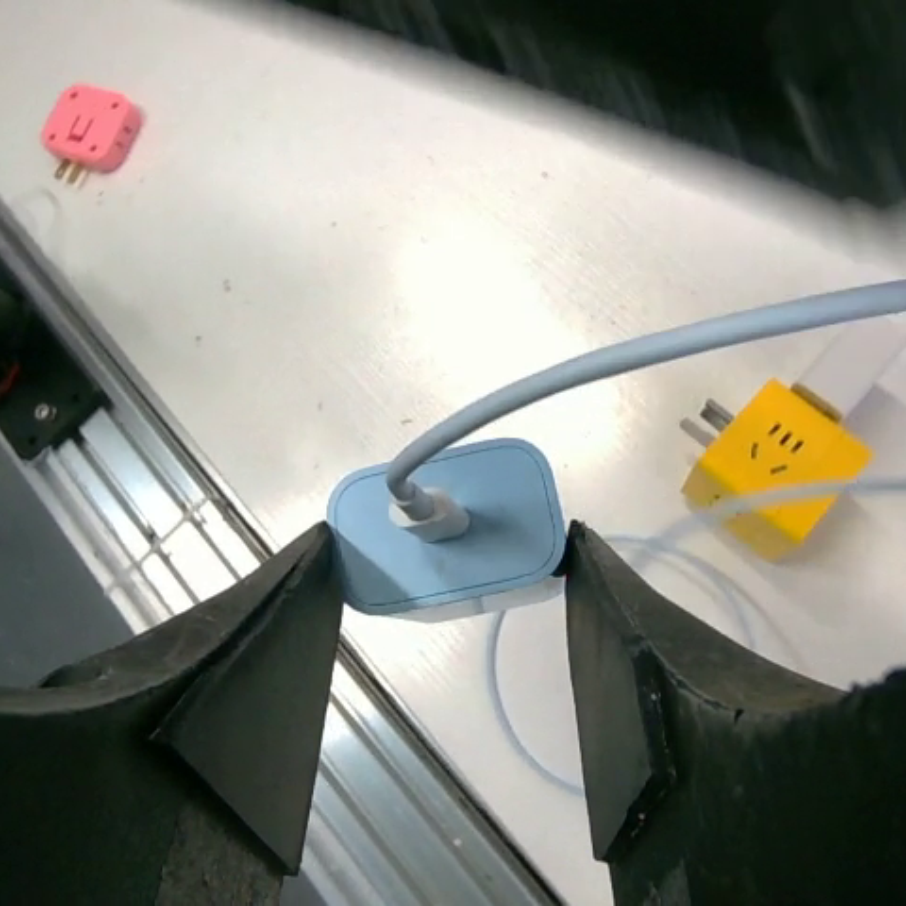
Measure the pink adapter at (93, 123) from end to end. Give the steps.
True size: about 6.5 cm
Edges: (70, 171), (109, 91)
Size in pixels = sqrt((109 - 70)^2 + (171 - 91)^2) = 89 px
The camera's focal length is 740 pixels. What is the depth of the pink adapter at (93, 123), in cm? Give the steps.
Distance from the camera = focal length * true size / size in pixels = 740 * 6.5 / 89 = 54.0 cm
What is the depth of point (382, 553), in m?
0.131
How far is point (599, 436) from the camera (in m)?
0.425
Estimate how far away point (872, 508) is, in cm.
38.6
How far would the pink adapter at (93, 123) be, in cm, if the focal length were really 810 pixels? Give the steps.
Distance from the camera = focal length * true size / size in pixels = 810 * 6.5 / 89 = 59.2 cm
